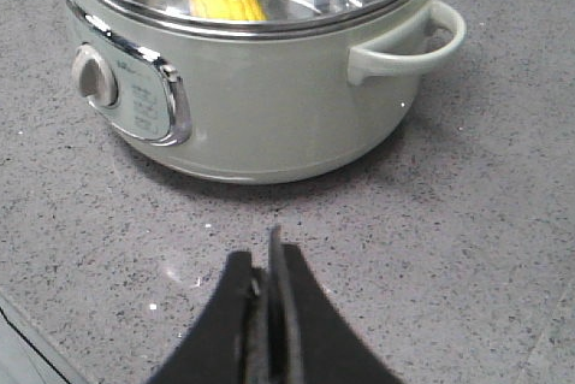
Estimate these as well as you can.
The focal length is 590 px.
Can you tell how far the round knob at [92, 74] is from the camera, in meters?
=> 0.351 meters from the camera.
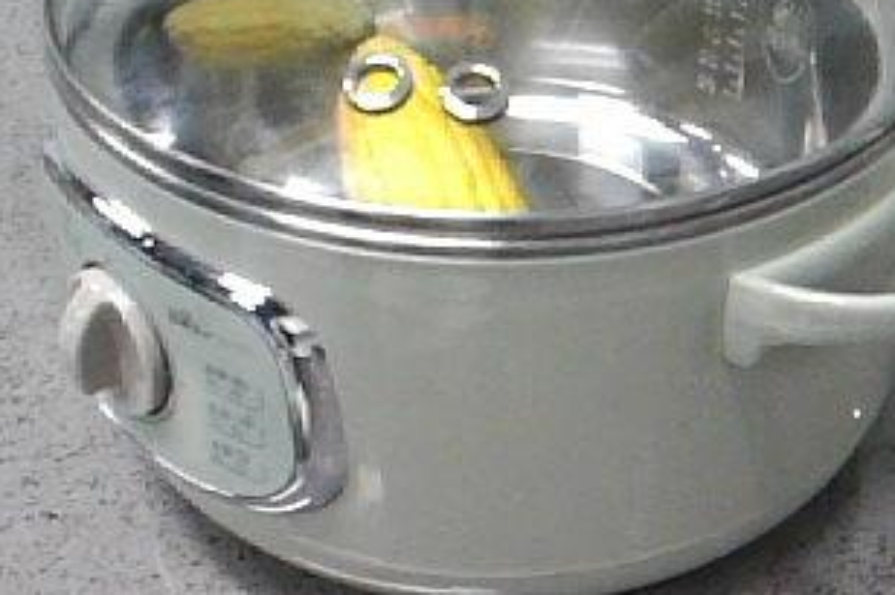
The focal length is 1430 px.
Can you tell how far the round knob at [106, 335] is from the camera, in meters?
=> 0.351 meters from the camera.
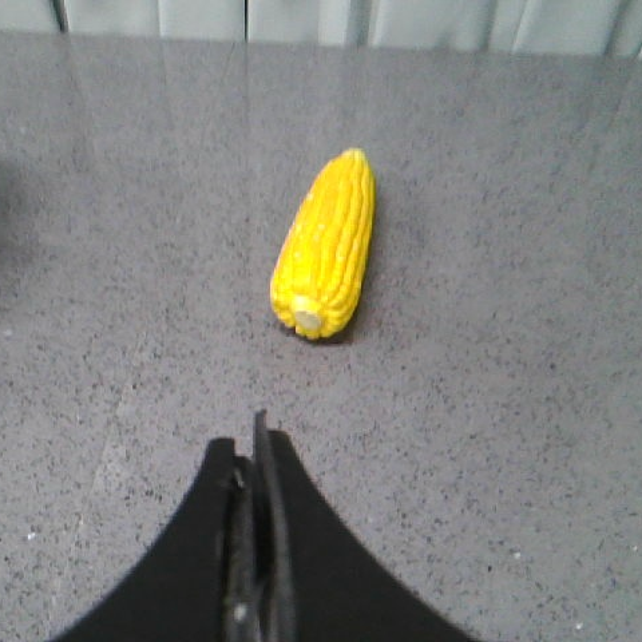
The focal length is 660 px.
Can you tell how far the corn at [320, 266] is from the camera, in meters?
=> 0.372 meters from the camera.
